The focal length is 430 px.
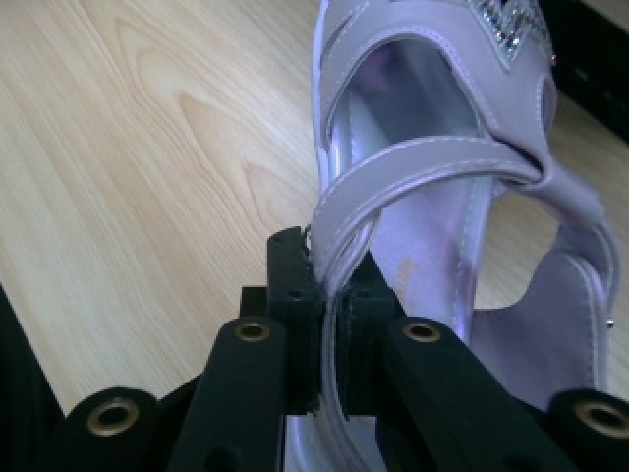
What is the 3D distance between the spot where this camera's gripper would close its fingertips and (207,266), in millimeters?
89

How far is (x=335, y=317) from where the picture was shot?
0.090 meters

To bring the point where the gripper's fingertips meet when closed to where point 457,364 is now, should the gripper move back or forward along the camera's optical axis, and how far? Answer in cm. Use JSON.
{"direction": "back", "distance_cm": 4.5}

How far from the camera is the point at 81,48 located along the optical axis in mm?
229

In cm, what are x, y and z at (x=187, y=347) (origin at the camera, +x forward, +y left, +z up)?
(17.9, 5.5, -4.8)

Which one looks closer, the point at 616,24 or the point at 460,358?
the point at 460,358

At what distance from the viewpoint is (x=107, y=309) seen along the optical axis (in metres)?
0.186

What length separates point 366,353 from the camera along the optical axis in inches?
3.24

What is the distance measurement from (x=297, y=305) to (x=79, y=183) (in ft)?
0.567

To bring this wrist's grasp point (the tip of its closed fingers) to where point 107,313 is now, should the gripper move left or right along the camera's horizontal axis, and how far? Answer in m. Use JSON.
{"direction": "left", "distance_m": 0.093}

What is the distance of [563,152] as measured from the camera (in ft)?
0.617

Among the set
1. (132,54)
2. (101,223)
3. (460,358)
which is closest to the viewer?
(460,358)

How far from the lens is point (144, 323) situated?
7.22 inches

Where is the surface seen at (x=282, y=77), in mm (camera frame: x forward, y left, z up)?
(213, 17, 79)

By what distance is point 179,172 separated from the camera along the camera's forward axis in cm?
20.2

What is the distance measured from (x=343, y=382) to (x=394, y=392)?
16 mm

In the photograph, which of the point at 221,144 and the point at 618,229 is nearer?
the point at 618,229

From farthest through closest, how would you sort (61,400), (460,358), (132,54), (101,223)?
(132,54), (101,223), (61,400), (460,358)

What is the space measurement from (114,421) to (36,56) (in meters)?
0.254

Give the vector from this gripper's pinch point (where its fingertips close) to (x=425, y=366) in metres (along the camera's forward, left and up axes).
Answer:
(-0.046, -0.018, -0.011)

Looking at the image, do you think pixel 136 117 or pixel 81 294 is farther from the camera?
pixel 136 117

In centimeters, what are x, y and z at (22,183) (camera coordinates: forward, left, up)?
(20.8, 15.2, 2.7)

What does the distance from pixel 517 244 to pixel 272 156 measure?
0.112 m

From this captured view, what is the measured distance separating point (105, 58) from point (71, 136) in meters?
0.049

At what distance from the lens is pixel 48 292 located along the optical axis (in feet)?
0.626

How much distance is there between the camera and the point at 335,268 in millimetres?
93

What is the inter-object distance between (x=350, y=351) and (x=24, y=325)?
0.178 meters
